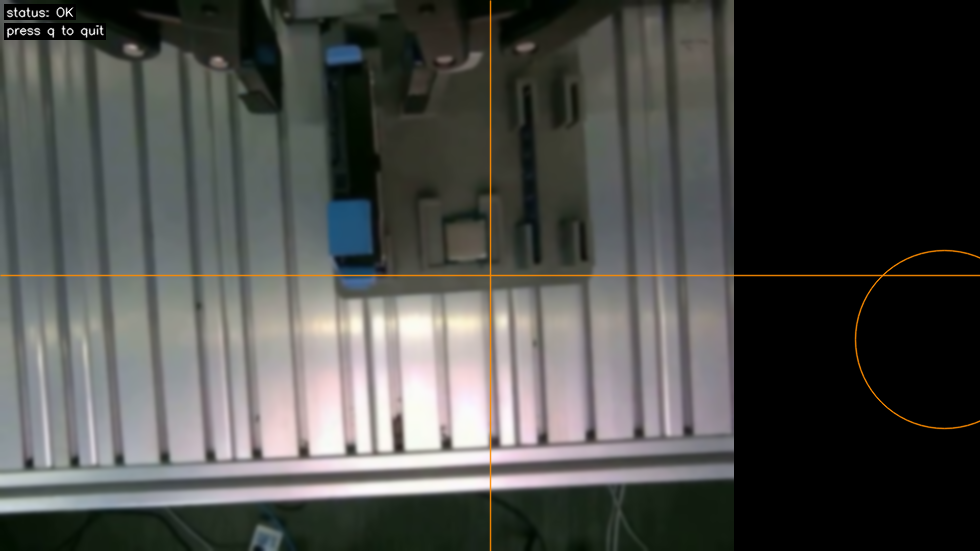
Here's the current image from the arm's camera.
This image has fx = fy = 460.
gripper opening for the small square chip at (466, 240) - 3 centimetres
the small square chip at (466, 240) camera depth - 36 centimetres
